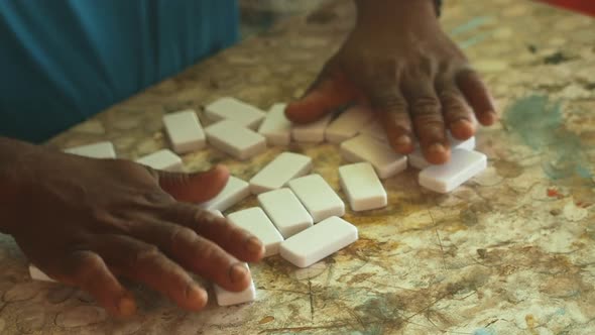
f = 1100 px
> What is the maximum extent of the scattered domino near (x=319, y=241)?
4.7 cm
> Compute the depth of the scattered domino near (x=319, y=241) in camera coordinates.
64.9 cm
